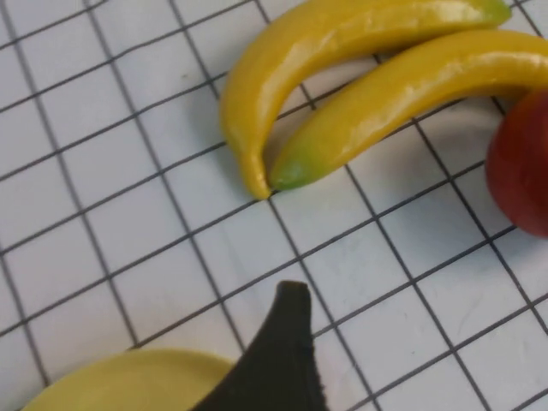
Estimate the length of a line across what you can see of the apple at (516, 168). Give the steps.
True size ≈ 5.9 cm
Endpoints: (516, 104), (516, 225)
Size in pixels = 225 − 104 = 121 px
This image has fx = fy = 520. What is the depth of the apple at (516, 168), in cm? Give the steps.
Depth = focal length × true size ÷ size in pixels = 520 × 5.9 ÷ 121 = 25.4 cm
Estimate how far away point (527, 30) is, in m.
0.311
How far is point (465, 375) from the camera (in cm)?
26.5
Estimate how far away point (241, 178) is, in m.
0.298
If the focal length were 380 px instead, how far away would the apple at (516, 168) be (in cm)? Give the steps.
Depth = focal length × true size ÷ size in pixels = 380 × 5.9 ÷ 121 = 18.5 cm
